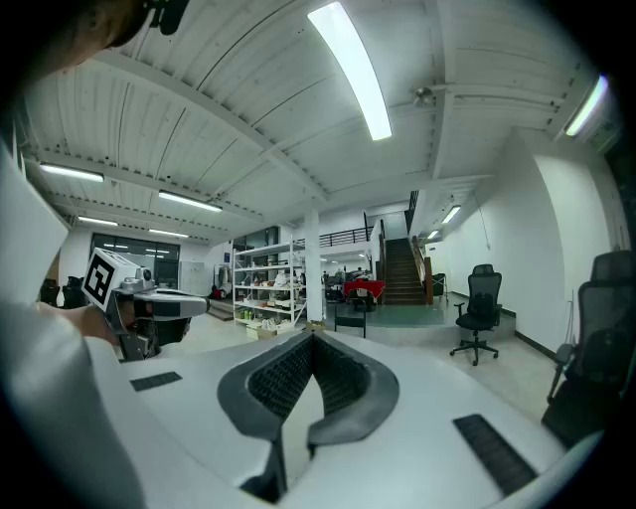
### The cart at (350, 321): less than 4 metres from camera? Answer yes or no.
yes

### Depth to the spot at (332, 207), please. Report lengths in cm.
Approximately 306.3 centimetres.

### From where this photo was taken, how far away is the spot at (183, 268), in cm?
453.0 centimetres.

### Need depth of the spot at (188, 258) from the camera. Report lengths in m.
Roughly 4.762 metres from the viewpoint.

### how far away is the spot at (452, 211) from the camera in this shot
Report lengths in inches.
The depth is 104.3 inches.

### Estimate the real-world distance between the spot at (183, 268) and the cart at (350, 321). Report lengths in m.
Close to 5.974 metres.

